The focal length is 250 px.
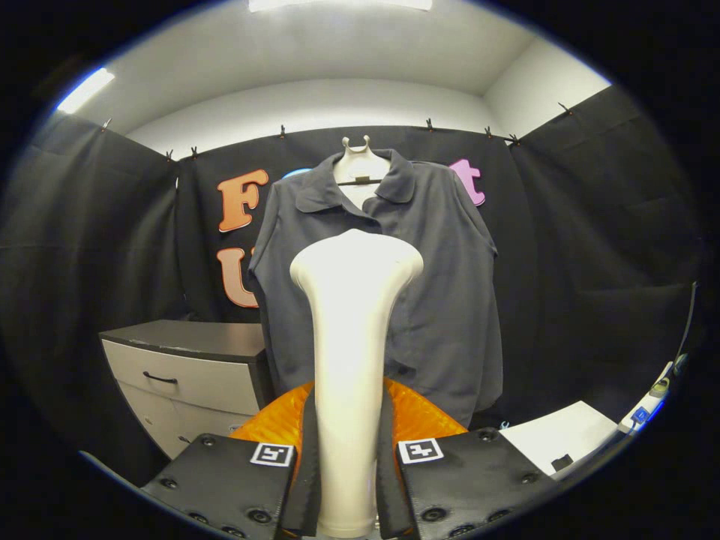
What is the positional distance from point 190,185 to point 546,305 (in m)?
1.957

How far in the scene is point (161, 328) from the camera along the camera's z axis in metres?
0.508

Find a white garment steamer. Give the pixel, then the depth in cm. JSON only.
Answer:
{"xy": [349, 352], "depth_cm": 11.4}

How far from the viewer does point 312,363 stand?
14.97 inches

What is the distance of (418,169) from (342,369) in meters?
0.460

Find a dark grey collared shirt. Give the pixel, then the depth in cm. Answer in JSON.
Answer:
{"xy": [446, 300], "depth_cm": 39.4}

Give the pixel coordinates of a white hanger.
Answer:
(356,160)

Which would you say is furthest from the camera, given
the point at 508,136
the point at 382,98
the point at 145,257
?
the point at 382,98

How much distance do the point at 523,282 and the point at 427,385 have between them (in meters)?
0.928

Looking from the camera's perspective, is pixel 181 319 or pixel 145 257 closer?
pixel 145 257

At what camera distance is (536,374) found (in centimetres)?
88.0

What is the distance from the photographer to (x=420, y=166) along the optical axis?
45.1 centimetres

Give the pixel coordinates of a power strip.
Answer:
[649, 401]

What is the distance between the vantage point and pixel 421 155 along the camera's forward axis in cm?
104.5

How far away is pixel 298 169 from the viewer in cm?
105.1

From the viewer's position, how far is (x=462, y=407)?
0.359 m

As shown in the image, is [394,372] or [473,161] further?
[473,161]

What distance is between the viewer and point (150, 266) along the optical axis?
32.79 inches

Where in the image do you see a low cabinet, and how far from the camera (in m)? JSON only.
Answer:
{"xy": [191, 367], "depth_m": 0.372}

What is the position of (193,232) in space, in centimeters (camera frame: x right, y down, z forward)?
(-84.5, -23.3, 103.2)

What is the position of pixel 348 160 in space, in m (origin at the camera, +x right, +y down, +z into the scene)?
(-0.022, -0.269, 0.476)

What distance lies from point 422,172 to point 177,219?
124.0cm
